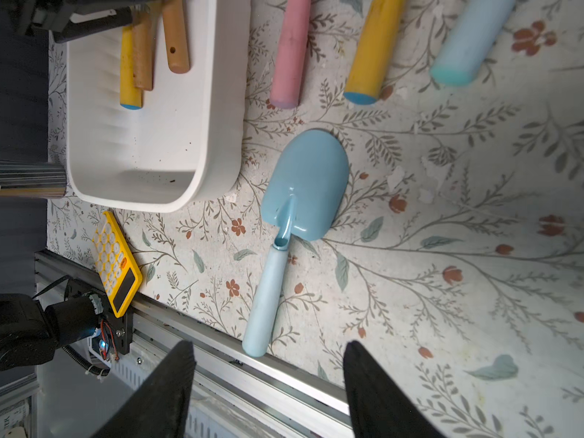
Prompt: In this picture, how far from the camera is the surface at (x=189, y=61)?
[1] 27.8 cm [2] 47.0 cm [3] 16.5 cm
Response: [1] 27.8 cm

Prompt: How much distance separates the camera from the surface at (x=30, y=308)?
[1] 314.8 cm [2] 65.9 cm [3] 30.1 cm [4] 144.0 cm
Response: [3] 30.1 cm

Prompt: depth check: the surface at (x=515, y=274) vs the surface at (x=147, y=270), which is farther
[1] the surface at (x=515, y=274) [2] the surface at (x=147, y=270)
Response: [2] the surface at (x=147, y=270)

Prompt: I'd like to know the distance between the surface at (x=515, y=274) and the surface at (x=30, y=308).
[1] 51.6 cm [2] 100.0 cm
Response: [1] 51.6 cm

Prompt: How far is the surface at (x=513, y=134) from me, looking through this camera?
[1] 16.6 cm [2] 25.5 cm
Response: [1] 16.6 cm

